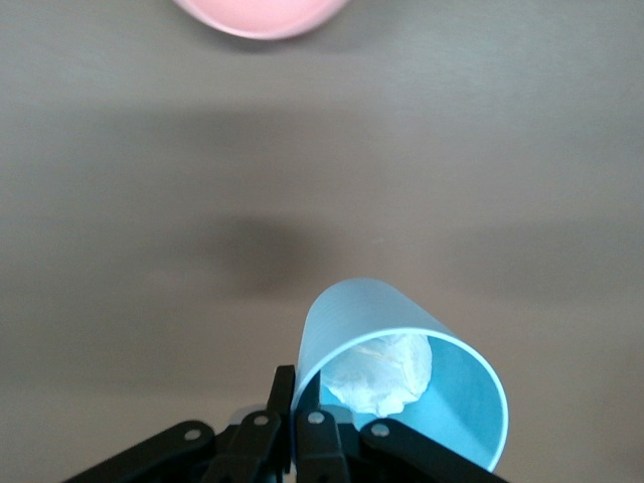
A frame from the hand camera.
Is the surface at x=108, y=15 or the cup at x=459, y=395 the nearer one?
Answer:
The cup at x=459, y=395.
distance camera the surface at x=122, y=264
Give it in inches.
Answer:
13.9 in.
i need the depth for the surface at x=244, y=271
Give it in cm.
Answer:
34.8 cm.
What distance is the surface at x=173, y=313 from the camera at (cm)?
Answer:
36.8 cm.
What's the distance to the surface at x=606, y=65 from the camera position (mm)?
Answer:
277 mm.
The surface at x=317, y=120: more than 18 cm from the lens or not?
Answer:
Yes.
